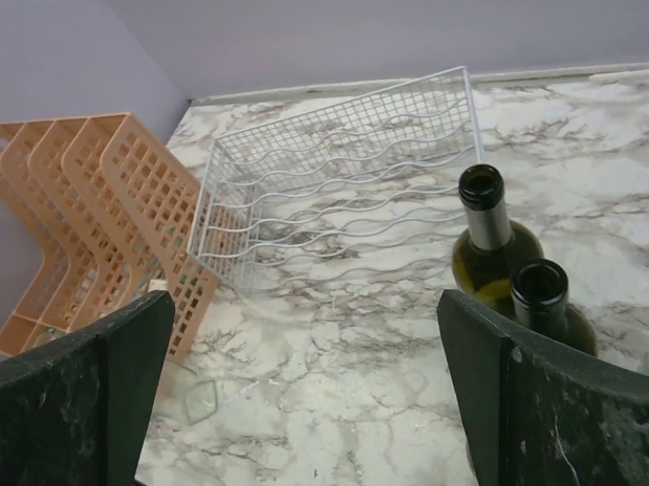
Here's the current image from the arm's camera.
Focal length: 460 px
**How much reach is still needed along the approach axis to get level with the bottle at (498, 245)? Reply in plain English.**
Only counting the approach direction, the bottle at (498, 245) is forward of the fingertip plane by 13.2 cm.

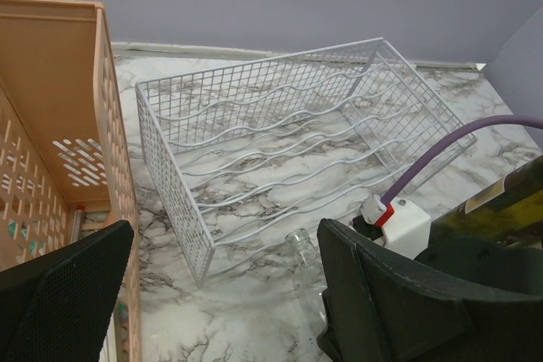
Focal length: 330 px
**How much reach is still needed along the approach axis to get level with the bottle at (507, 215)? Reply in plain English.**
Only counting the approach direction, the bottle at (507, 215) is forward of the fingertip plane by 12.9 cm.

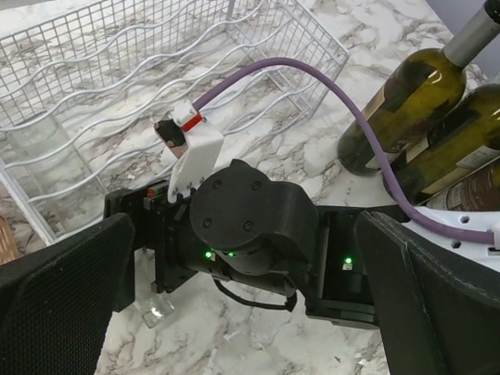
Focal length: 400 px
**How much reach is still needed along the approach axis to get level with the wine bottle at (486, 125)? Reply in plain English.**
Only counting the approach direction, the wine bottle at (486, 125) is forward of the fingertip plane by 21.4 cm.

